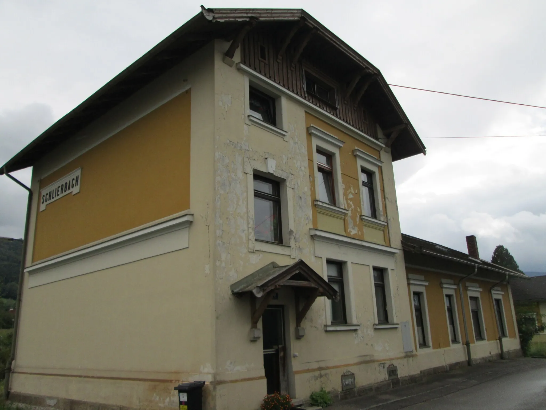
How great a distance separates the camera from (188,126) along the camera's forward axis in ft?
32.0

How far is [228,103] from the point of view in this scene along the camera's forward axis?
9.60 meters

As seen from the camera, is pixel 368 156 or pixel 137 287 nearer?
pixel 137 287

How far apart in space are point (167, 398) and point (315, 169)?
20.1 ft

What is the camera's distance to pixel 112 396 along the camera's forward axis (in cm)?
965

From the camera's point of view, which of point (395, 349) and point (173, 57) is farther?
point (395, 349)

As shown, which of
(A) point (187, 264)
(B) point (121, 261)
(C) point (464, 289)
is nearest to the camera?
(A) point (187, 264)

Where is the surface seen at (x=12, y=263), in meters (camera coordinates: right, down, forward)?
(-29.14, 6.51, 51.94)

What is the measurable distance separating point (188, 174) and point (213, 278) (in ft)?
7.69

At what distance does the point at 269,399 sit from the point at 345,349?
120 inches

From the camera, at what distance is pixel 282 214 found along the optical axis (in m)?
10.3

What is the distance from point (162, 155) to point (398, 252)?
24.5ft

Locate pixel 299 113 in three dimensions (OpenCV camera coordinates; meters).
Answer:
(0.66, -2.28, 11.63)

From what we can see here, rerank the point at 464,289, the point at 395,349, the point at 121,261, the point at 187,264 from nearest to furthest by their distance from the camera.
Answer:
the point at 187,264, the point at 121,261, the point at 395,349, the point at 464,289

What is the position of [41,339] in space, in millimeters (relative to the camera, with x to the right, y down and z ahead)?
(-6365, 3698, 12781)

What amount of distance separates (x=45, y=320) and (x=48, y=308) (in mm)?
344

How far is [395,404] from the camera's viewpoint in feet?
32.5

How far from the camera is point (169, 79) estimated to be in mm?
10633

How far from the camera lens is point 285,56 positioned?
455 inches

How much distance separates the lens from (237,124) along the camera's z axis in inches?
380

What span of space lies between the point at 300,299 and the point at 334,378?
197 centimetres

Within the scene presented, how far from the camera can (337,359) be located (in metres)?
10.4

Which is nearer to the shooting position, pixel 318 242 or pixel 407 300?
pixel 318 242
